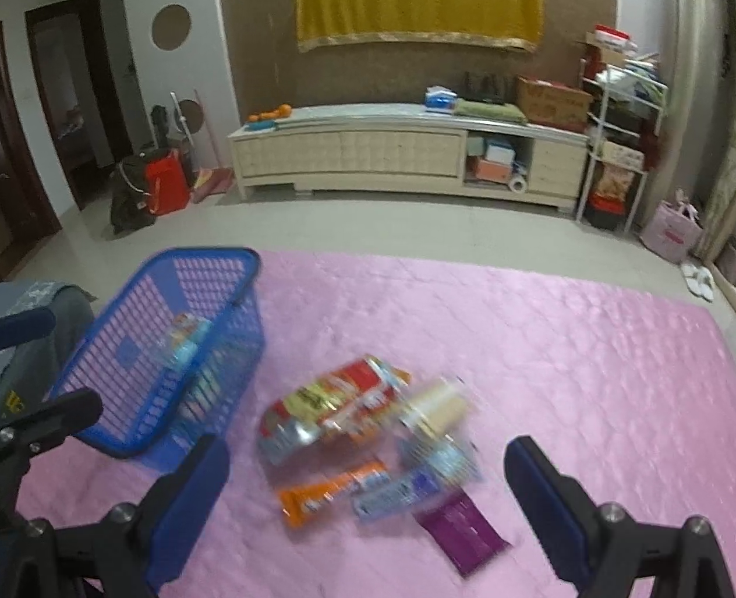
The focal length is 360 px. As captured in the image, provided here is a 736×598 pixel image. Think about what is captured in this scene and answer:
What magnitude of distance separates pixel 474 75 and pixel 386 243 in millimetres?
1047

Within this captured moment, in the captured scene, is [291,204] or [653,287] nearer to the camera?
[653,287]

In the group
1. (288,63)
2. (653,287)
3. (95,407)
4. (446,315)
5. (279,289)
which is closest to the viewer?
(95,407)

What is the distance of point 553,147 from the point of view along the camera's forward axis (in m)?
1.364

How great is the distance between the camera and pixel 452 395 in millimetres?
357

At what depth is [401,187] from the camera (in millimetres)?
1655

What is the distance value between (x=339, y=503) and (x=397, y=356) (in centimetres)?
19.3

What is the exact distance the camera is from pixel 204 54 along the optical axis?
1528 millimetres

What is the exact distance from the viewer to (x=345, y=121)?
1472 mm

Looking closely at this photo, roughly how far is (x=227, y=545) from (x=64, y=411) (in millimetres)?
255

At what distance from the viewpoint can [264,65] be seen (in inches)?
63.98

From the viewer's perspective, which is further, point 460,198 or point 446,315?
point 460,198

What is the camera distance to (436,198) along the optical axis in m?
1.672

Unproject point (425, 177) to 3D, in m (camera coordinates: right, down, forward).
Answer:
(0.268, -0.575, 1.604)

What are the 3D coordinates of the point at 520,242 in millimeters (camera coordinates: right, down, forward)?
(638, -249, 1391)

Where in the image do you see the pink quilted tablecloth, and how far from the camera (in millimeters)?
(569, 362), 405 millimeters

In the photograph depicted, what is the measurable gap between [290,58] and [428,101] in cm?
80.9

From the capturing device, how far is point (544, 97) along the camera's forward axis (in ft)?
4.198
